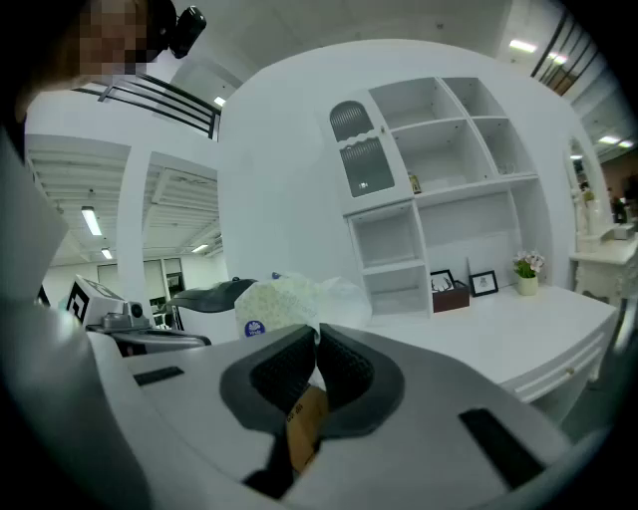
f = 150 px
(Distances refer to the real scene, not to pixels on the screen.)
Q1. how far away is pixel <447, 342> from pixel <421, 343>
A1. 3.5 inches

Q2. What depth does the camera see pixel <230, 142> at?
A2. 53.2 inches

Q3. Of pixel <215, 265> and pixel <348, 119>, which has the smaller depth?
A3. Pixel <348, 119>

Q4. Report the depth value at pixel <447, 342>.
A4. 14.6 inches

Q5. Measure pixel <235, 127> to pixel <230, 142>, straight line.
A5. 8.0 inches

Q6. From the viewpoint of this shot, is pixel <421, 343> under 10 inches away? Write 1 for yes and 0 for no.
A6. 0

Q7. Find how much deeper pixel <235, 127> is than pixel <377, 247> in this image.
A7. 20.3 inches

